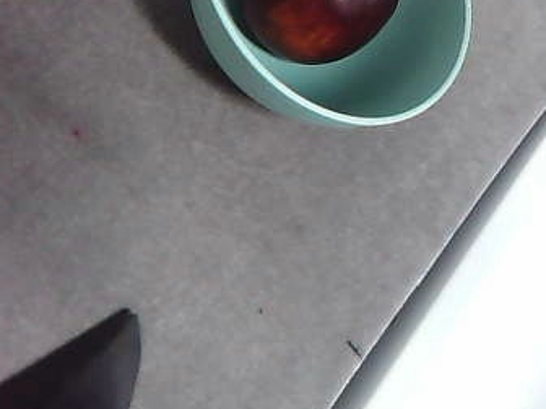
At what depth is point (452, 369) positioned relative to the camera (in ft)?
1.102

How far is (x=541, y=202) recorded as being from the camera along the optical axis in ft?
1.234

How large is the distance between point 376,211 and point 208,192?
3.12 inches

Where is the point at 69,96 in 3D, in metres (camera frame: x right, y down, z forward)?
(-0.074, -0.040, 0.282)

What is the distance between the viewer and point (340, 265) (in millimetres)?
320

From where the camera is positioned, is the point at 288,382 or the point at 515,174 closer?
the point at 288,382

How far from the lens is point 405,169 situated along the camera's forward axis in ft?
1.125

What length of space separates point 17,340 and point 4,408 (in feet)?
0.580

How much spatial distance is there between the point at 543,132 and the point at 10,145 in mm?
265

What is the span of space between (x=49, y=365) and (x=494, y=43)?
1.084 feet

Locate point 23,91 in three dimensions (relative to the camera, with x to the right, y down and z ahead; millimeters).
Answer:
(-88, -41, 275)

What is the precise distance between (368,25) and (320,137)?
5.9 cm

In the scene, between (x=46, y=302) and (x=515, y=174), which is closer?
(x=46, y=302)

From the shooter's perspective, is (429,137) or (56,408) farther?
(429,137)

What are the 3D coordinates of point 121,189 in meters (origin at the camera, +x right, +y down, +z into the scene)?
(-0.056, -0.006, 0.285)

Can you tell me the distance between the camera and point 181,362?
0.936 ft

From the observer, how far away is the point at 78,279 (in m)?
0.274

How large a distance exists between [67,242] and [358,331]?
124mm

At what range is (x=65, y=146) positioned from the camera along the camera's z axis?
0.279m

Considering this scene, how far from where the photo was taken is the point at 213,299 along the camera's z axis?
294mm

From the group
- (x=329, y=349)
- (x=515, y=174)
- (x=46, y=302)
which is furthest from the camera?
(x=515, y=174)

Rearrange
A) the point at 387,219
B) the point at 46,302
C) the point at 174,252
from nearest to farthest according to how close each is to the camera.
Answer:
the point at 46,302, the point at 174,252, the point at 387,219

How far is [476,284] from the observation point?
1.147 ft
